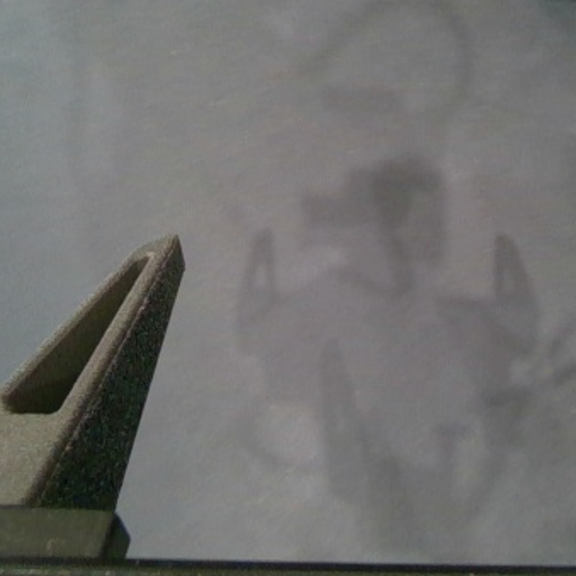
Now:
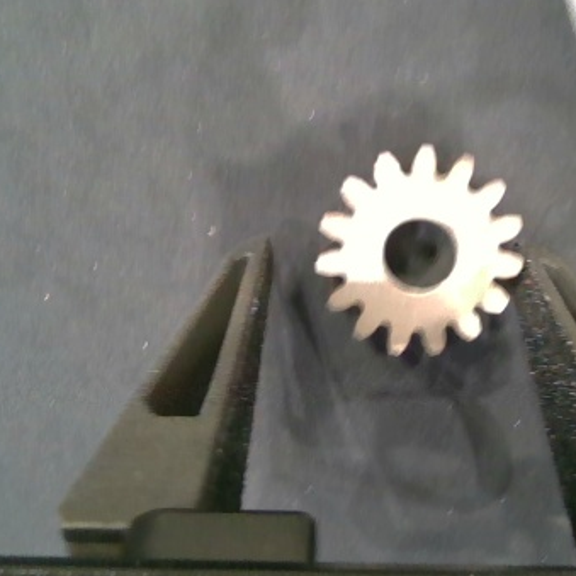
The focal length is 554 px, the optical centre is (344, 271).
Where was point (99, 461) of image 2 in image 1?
on the gripper
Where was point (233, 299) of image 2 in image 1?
on the gripper
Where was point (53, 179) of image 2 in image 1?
out of view
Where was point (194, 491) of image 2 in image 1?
on the gripper
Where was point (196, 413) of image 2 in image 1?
on the gripper
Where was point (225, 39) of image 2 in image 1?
out of view
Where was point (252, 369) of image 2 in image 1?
on the gripper
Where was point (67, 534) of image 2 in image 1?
on the gripper
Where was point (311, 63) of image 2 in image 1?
out of view
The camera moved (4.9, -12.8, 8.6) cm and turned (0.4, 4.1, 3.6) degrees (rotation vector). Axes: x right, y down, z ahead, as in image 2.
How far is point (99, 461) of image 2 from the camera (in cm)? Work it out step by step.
In image 1: it moves with the camera, so can't triangulate
Estimated depth ≈ 7.0 cm
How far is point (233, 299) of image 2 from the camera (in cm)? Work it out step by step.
In image 1: it moves with the camera, so can't triangulate
Estimated depth ≈ 10.5 cm
